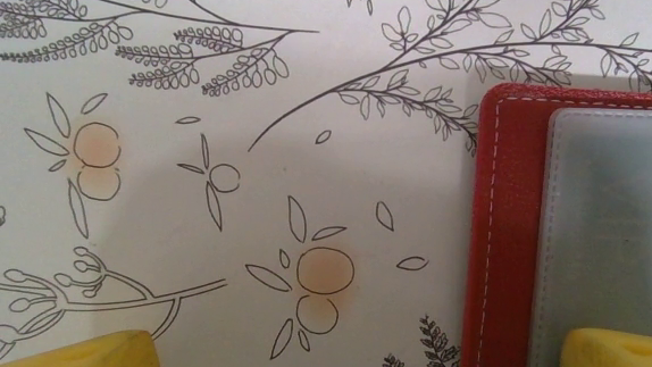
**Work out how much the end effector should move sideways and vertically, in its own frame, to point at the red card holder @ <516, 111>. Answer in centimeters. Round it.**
It's 3 cm right and 5 cm up.

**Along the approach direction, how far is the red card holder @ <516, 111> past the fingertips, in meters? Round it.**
Around 0.02 m forward.

